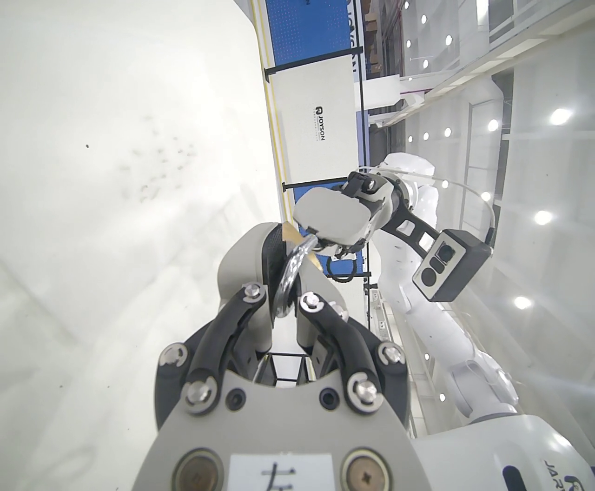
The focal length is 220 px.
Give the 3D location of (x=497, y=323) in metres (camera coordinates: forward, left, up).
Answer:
(5.391, -5.333, -1.987)

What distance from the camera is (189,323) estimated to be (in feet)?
0.90

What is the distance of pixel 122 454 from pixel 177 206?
0.24m

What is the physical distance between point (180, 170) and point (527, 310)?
714.9 cm

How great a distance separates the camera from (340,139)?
2.91 metres

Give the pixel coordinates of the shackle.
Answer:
(298,252)

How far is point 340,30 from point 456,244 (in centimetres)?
331.9

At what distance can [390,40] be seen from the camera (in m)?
7.10

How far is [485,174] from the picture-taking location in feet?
19.62

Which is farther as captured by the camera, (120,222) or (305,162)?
(305,162)

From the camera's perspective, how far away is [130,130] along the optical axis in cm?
18.7

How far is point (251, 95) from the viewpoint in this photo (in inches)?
18.08

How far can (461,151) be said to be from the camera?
659.9 centimetres

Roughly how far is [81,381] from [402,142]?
9.98 m

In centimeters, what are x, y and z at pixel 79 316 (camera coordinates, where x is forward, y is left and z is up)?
(14.9, 14.9, -5.0)

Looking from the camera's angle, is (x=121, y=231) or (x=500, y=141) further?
(x=500, y=141)

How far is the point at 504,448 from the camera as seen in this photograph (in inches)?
12.06

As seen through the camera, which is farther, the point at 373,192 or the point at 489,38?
the point at 489,38
